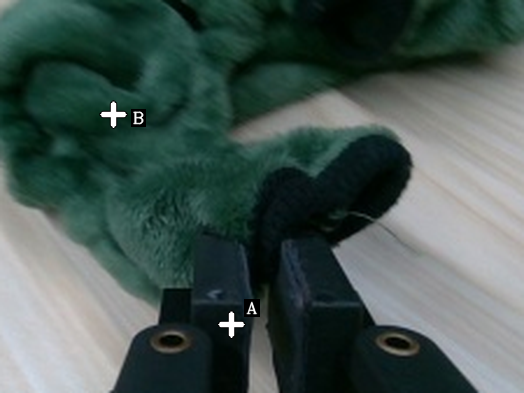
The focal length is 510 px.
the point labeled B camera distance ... 162mm
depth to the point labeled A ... 74mm
